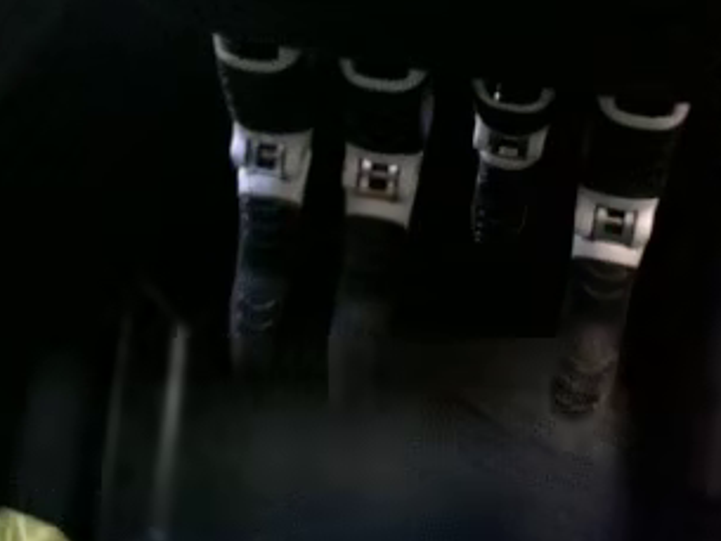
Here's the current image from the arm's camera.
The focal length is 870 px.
Prompt: Check whether the distance from the camera to the surface at (x=391, y=497) is below 28 centimetres.
Response: no

Prompt: Tell me the distance from the viewpoint to the surface at (x=351, y=492).
Response: 42.6 centimetres

Prompt: i need the depth for the surface at (x=362, y=497)
Response: 42.4 centimetres

Prompt: Checking: how far is the surface at (x=36, y=424) from my camera right now?
Response: 40.4 centimetres

Prompt: Range to the surface at (x=313, y=457)?
Response: 43.9 centimetres

Prompt: Give me the depth of the surface at (x=556, y=461).
Response: 39.0 centimetres

